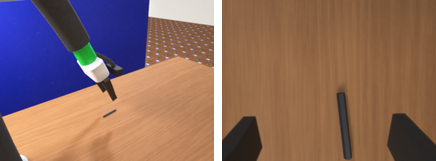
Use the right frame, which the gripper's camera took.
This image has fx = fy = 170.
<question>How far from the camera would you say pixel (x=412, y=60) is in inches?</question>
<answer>5.9 in</answer>
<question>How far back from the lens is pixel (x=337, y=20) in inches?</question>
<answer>5.6 in</answer>
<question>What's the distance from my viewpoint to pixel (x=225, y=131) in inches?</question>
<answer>5.4 in</answer>
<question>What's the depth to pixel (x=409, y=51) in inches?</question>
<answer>5.9 in</answer>
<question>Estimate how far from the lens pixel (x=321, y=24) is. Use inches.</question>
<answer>5.6 in</answer>
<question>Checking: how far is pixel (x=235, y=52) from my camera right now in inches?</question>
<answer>5.4 in</answer>
